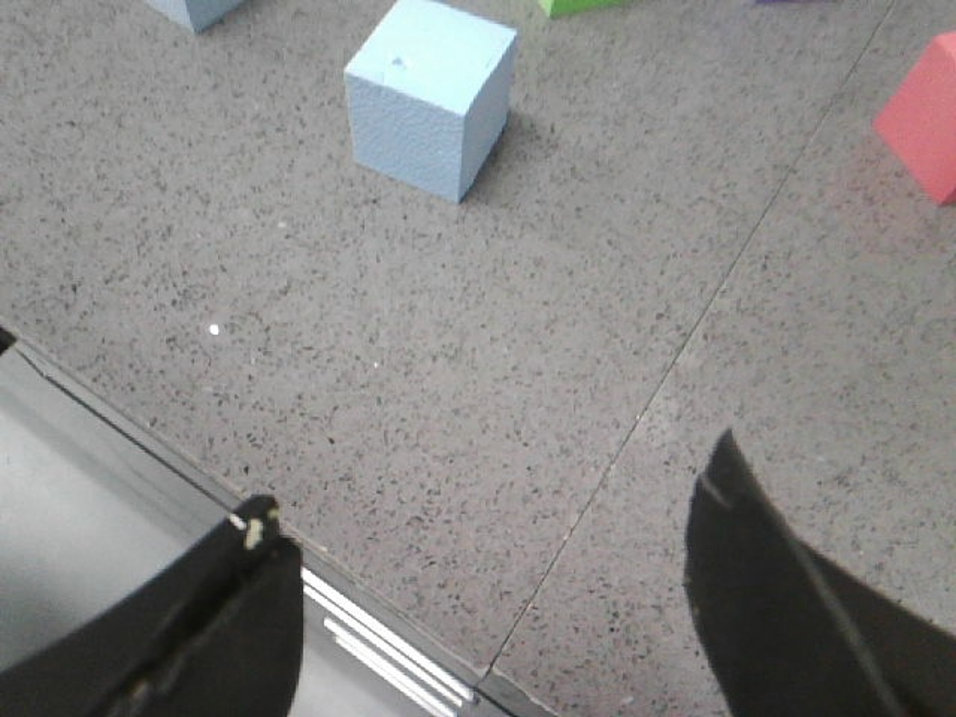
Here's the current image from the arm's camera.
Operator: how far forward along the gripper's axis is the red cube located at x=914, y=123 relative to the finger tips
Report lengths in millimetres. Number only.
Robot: 315
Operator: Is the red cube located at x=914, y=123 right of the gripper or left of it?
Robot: right
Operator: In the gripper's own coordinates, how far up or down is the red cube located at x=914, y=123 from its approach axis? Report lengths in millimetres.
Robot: 41 up
